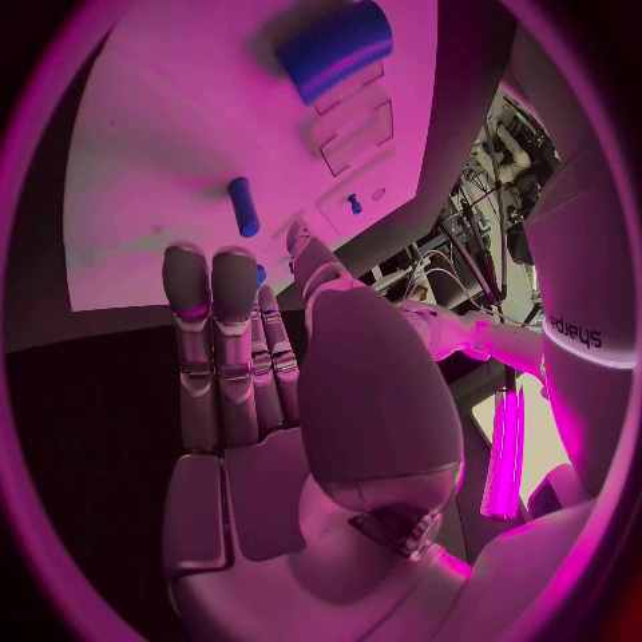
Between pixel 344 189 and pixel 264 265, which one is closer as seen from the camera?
pixel 344 189

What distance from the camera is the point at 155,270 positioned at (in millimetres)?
146

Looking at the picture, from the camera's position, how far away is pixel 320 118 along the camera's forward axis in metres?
0.104

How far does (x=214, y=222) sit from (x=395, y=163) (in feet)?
0.726

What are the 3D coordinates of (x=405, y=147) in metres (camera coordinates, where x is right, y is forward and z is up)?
(0.109, 0.165, 0.169)

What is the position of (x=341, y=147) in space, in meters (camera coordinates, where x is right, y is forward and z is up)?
(0.021, 0.123, 0.115)

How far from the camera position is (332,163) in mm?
134

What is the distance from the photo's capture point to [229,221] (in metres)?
0.159

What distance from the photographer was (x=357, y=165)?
6.64 inches

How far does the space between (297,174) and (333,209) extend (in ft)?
0.260

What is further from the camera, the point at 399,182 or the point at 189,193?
the point at 399,182

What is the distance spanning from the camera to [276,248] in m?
0.249

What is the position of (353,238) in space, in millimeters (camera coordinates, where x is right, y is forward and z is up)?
(78, 355, 136)

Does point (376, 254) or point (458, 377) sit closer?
point (376, 254)

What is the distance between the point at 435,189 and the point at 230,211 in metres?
0.395

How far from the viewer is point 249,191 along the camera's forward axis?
12.0 centimetres

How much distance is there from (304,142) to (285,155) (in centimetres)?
1.8

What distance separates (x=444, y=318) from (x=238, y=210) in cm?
44.5

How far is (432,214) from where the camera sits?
430 millimetres

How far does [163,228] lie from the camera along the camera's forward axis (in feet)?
0.379

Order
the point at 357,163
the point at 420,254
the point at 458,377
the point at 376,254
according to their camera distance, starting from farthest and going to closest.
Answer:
the point at 458,377, the point at 420,254, the point at 376,254, the point at 357,163

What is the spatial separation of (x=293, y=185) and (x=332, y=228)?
0.117 meters

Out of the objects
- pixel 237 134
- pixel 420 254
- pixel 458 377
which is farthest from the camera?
pixel 458 377
